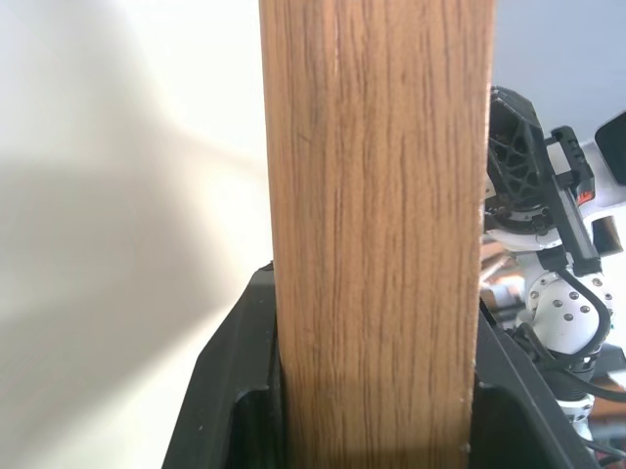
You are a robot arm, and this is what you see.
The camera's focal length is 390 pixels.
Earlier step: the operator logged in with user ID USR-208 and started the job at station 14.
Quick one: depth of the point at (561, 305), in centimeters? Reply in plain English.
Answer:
Roughly 27.9 cm.
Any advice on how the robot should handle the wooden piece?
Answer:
Grip it firmly and move slowly, avoiding bumps
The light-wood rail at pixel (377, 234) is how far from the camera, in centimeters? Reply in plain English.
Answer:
That's 5.4 cm.
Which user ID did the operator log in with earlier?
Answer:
USR-208
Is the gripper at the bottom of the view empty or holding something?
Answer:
Holding something
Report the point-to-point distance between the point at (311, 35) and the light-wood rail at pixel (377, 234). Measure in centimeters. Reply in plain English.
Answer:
They're about 2.8 cm apart.
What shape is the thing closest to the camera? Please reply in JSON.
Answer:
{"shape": "long, flat rectangular strip"}
